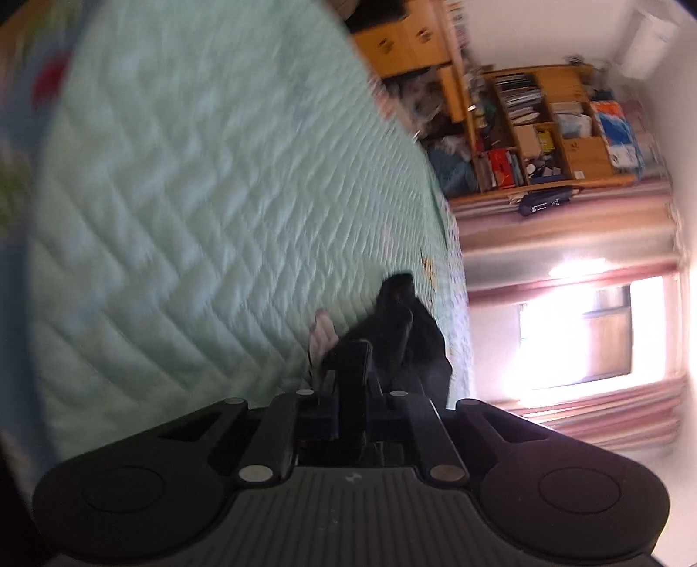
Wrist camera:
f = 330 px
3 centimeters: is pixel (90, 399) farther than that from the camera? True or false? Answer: true
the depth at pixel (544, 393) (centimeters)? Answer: 233.3
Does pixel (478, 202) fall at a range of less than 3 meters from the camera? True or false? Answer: true
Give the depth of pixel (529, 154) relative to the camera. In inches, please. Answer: 73.1
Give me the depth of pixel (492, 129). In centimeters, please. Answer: 191.7
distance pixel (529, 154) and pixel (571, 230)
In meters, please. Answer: 0.654
